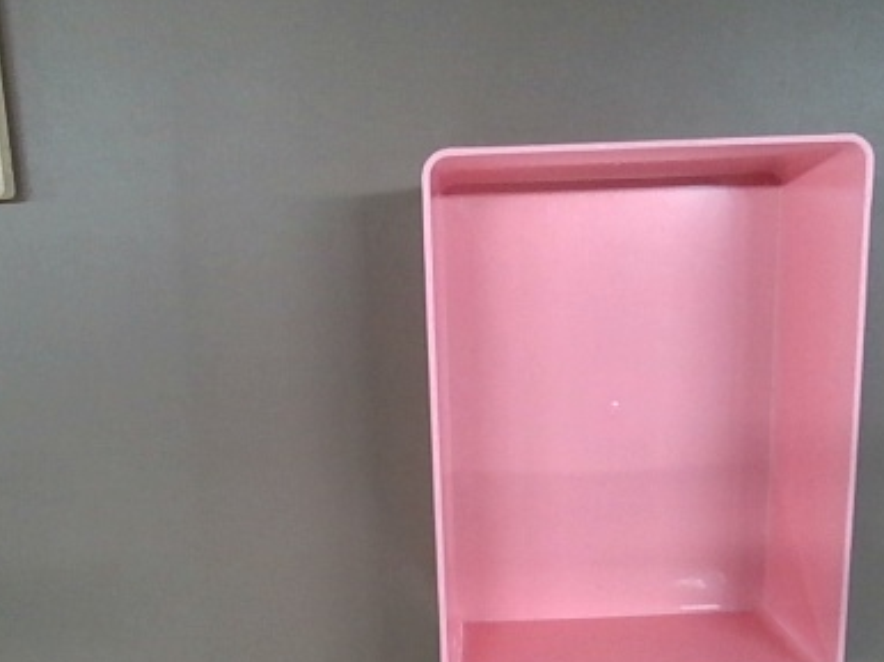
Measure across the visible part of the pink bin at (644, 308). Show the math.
True size ≈ 25.6 cm
Edges: (434, 428), (857, 412)
Apparent size = sqrt((857 - 434)^2 + (428 - 412)^2) = 423 px
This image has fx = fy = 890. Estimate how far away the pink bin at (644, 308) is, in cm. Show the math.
Depth = focal length * true size / apparent size = 890 * 25.6 / 423 = 53.9 cm
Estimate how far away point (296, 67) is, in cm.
55.2
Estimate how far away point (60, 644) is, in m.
0.630
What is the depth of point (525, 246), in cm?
57.2
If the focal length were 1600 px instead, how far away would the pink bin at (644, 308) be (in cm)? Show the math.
Depth = focal length * true size / apparent size = 1600 * 25.6 / 423 = 96.8 cm
